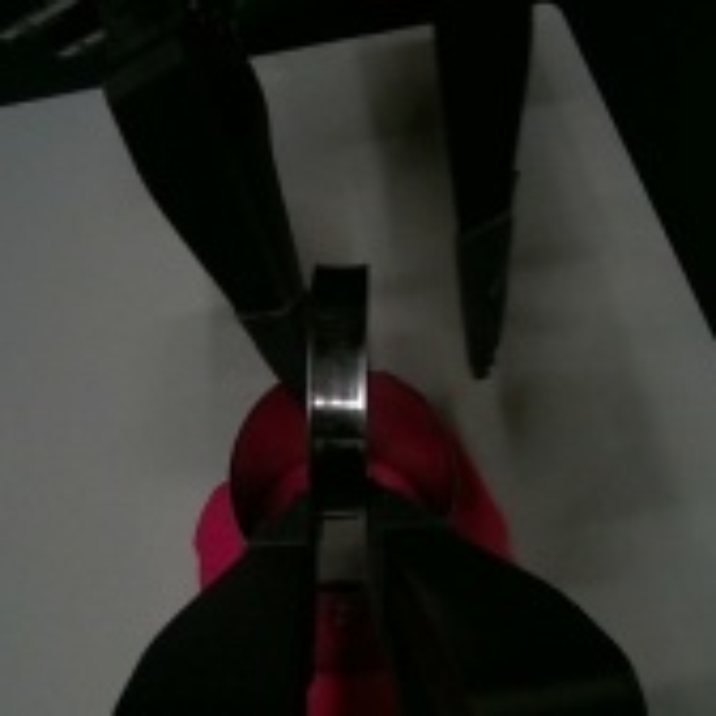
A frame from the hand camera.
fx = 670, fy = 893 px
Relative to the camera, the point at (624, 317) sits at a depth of 22.8 cm.
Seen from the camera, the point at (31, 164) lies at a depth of 27.2 cm.
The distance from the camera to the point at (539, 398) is 21.4 cm.
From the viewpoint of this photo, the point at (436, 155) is 26.6 cm away.
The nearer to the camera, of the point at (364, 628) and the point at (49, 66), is the point at (364, 628).
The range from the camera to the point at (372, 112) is 27.9 cm.
